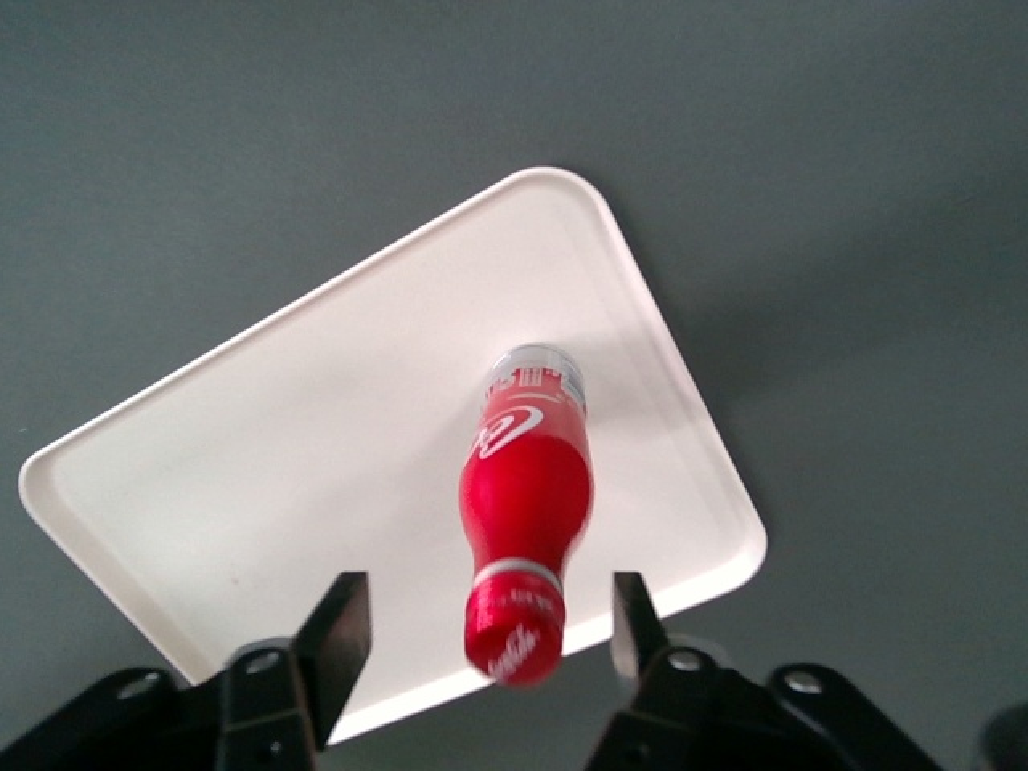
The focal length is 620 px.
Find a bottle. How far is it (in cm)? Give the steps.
Location: (526, 477)
Edge pixels: (461, 514), (588, 514)
Apparent size = 588 - 461 = 127 px
True size ≈ 3.9 cm
Depth = focal length * true size / apparent size = 620 * 3.9 / 127 = 19.0 cm
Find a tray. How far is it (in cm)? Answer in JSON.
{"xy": [294, 458], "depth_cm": 33.7}
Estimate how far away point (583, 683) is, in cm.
38.5
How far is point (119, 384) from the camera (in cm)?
32.6
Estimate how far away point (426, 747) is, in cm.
40.9
